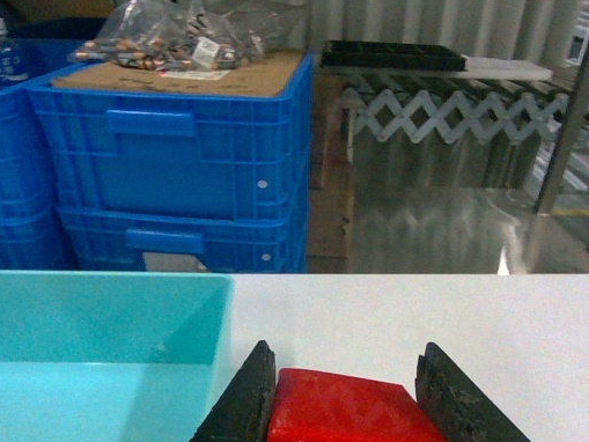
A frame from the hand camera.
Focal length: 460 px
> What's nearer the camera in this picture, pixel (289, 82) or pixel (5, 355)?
pixel (5, 355)
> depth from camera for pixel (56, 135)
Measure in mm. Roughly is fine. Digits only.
588
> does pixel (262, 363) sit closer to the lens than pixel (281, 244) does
yes
